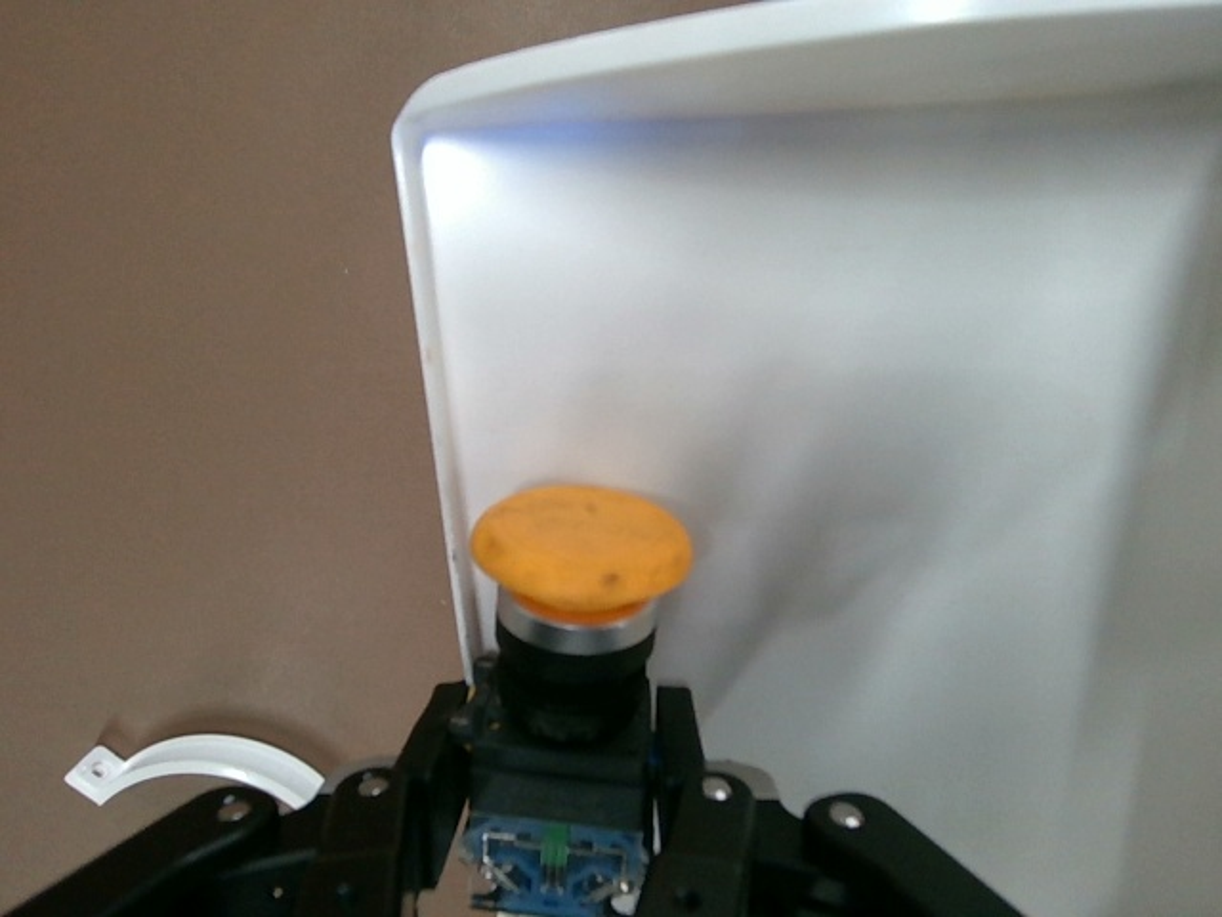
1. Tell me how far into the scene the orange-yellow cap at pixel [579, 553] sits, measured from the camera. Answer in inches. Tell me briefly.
The camera sees the orange-yellow cap at pixel [579, 553] at a depth of 5.2 inches.
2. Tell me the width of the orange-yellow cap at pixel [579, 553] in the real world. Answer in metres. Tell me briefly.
The real-world width of the orange-yellow cap at pixel [579, 553] is close to 0.040 metres.
